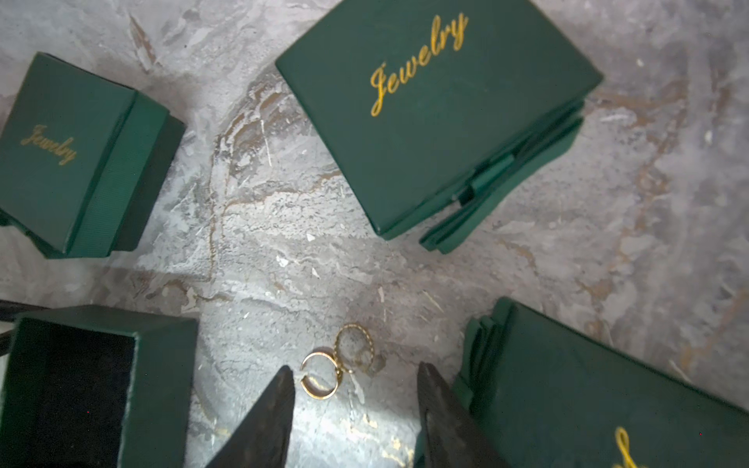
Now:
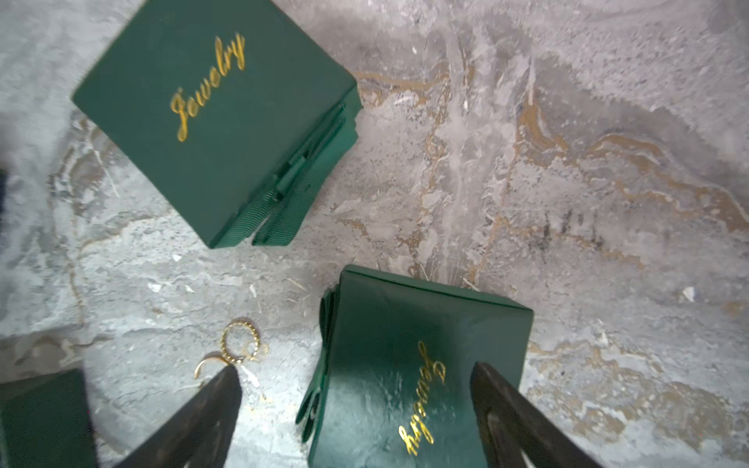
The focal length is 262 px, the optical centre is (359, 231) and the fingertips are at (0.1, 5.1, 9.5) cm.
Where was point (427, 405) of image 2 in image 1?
out of view
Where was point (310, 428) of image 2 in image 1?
out of view
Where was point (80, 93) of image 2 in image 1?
[284, 58]
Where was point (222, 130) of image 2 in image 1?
[421, 111]
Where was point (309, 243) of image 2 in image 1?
[459, 259]
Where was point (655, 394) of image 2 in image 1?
out of view
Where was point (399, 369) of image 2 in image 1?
[578, 457]
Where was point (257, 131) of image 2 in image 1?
[462, 118]
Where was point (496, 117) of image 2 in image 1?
out of view
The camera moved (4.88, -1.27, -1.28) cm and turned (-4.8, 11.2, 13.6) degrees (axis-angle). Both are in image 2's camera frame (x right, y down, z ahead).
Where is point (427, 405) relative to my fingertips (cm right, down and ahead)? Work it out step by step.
Match in image 1: out of view, so can't triangulate
Estimated depth: about 11.6 cm
Right of the camera: about 3.0 cm
Down from the camera: about 7.2 cm
Offset = (right, down, depth) - fingertips = (3.0, 7.2, 11.6) - (0.1, 5.1, 9.5) = (2.9, 2.1, 2.1) cm
Between the fingers? no
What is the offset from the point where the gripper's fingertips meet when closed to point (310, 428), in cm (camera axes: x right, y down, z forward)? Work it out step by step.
Match in image 1: out of view, so can't triangulate
Estimated depth: about 12.3 cm
Right of the camera: about -2.3 cm
Down from the camera: about 8.7 cm
Offset = (right, down, depth) - fingertips = (-2.3, 8.7, 12.3) - (0.1, 5.1, 9.5) = (-2.4, 3.6, 2.8) cm
Between the fingers? no
